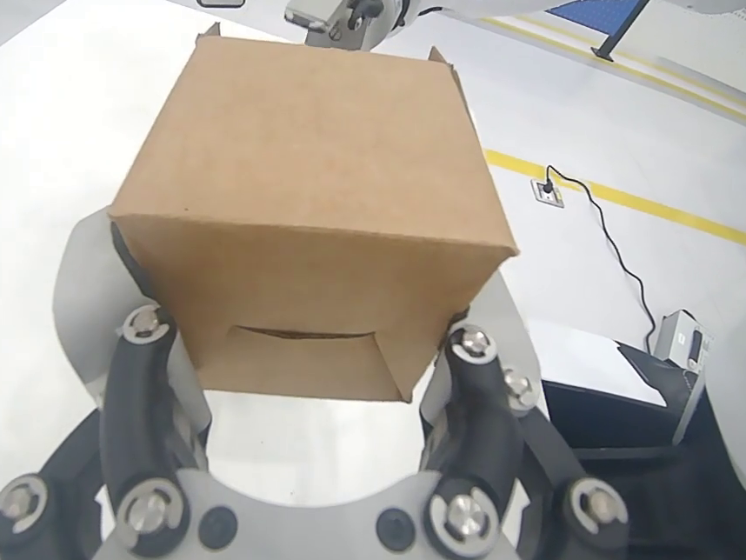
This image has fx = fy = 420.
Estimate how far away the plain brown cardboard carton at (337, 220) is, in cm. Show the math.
True size ≈ 8.3 cm
Opposite edges: (116, 199), (512, 238)
Size in pixels = √((512 − 116)² + (238 − 199)²) = 398 px
Depth = focal length × true size / size in pixels = 420 × 8.3 / 398 = 8.8 cm
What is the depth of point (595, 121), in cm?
210.4
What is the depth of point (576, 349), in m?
0.71
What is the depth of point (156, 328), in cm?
8.7
